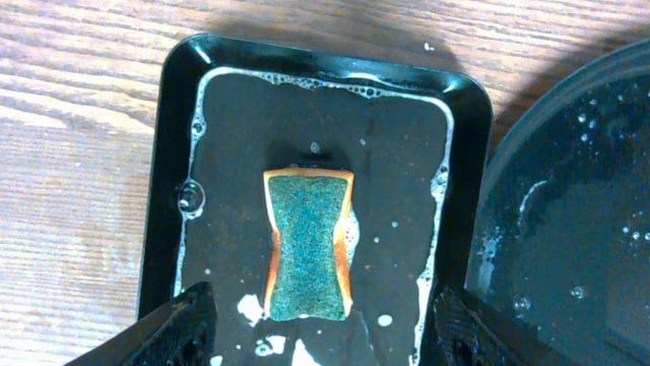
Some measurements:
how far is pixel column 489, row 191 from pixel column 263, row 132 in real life 15.7 cm
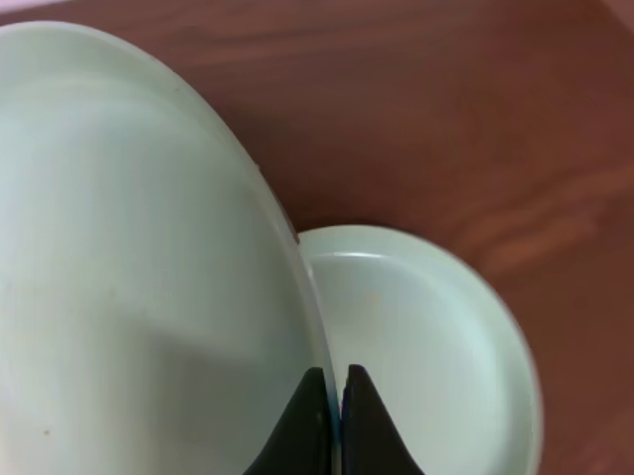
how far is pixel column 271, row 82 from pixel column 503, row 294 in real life 23.1 cm
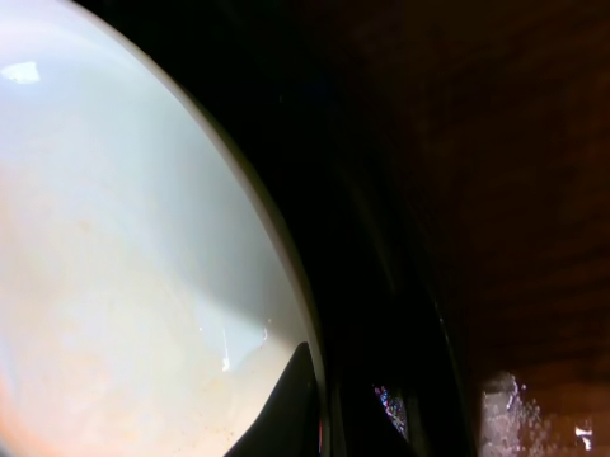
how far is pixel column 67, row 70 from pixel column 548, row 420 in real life 14.3 cm
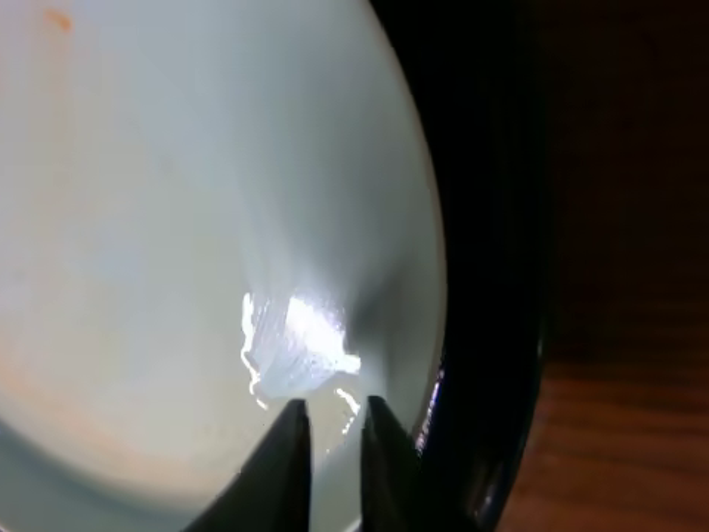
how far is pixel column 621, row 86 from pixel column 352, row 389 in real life 8.3 cm
